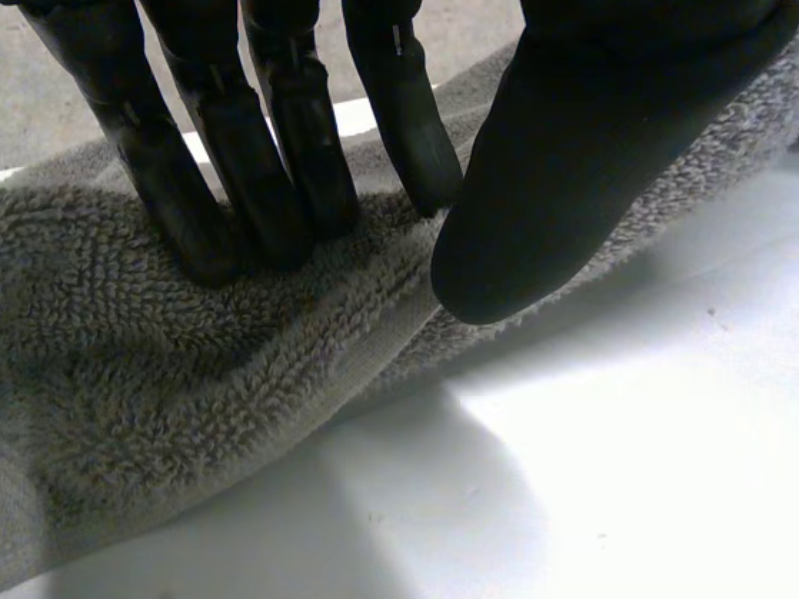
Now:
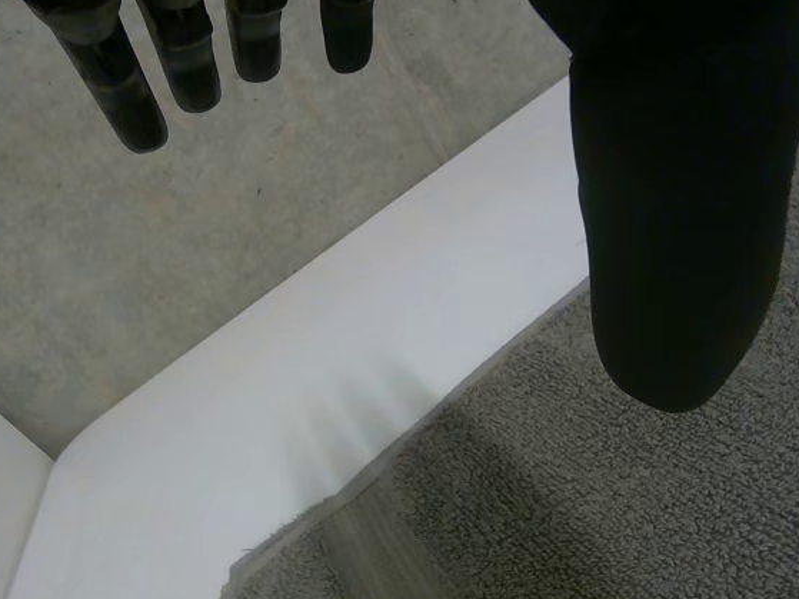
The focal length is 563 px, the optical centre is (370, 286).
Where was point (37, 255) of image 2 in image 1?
out of view
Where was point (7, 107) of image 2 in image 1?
out of view
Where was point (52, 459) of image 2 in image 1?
out of view
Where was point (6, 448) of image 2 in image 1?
out of view
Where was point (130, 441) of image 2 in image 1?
out of view
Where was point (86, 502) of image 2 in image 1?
out of view
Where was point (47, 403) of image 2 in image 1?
out of view
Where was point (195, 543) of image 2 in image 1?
out of view
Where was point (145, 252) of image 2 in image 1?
out of view
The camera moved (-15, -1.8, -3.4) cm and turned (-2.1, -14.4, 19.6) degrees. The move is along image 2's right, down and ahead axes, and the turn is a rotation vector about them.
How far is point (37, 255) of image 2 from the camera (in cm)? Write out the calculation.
Match in image 1: out of view, so can't triangulate
Depth ≈ 57.0 cm
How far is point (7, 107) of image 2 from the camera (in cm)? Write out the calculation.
Match in image 1: out of view, so can't triangulate
Depth ≈ 52.8 cm
